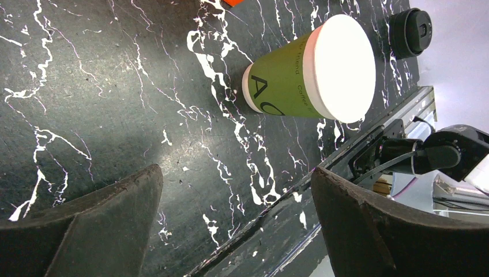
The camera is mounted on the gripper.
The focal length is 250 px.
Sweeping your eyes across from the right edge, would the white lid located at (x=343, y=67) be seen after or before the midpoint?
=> Before
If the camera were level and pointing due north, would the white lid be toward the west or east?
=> East
